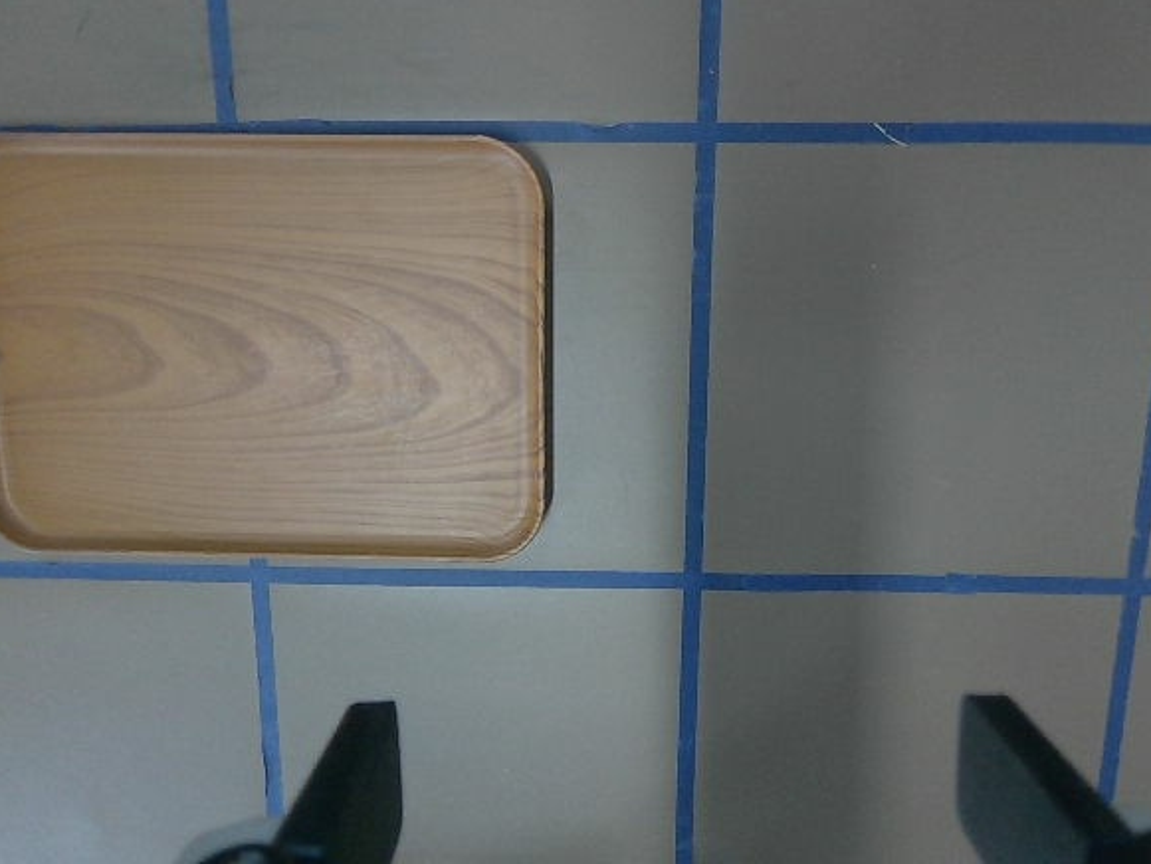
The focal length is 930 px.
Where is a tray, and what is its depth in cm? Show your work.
Location: (246, 343)
Opposite edges: (253, 137), (253, 551)
Span in pixels = 551 − 137 = 414 px
Actual span ≈ 22.1 cm
Depth = focal length × actual span / span in pixels = 930 × 22.1 / 414 = 49.6 cm
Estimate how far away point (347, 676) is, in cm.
52.5
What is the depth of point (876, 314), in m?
0.477
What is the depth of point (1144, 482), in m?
0.492
